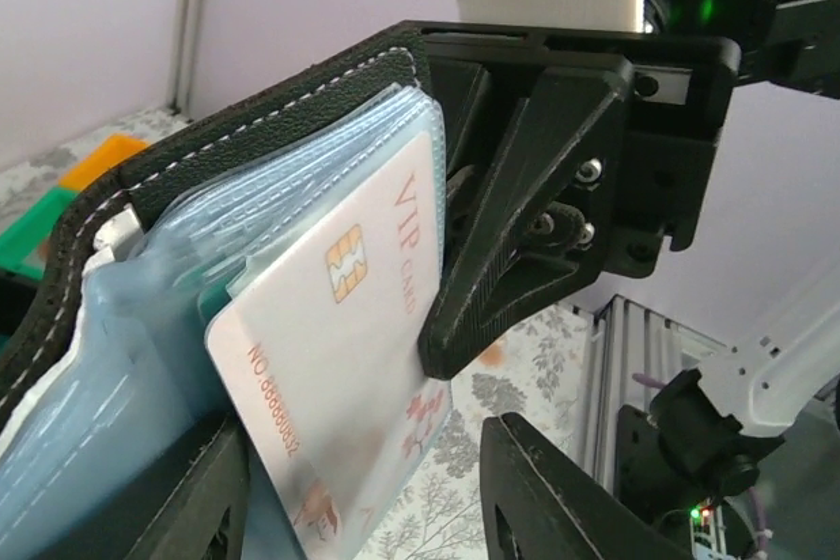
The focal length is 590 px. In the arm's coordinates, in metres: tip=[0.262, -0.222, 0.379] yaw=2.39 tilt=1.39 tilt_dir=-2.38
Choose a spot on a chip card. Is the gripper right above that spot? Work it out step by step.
Chip card: pixel (347, 343)
Where the gripper would land: (336, 509)
Gap right in the image ≈ -0.006 m
Gap up in the image ≈ 0.014 m
Image right, in the arm's axes = (cos(yaw), sin(yaw)) = (cos(2.39), sin(2.39)) = (-0.731, 0.683)
Image up, in the arm's axes = (-sin(yaw), cos(yaw)) = (-0.683, -0.731)
Move = gap right · image right + gap up · image up = -0.006 · (-0.731, 0.683) + 0.014 · (-0.683, -0.731) = (-0.005, -0.014) m
Goal = tip + move = (0.262, -0.222) + (-0.005, -0.014) = (0.257, -0.236) m
Distance to move = √((-0.005)² + (-0.014)²) = 0.015 m
Lined up (within 0.02 m)? 0.015 < 0.02, so yes
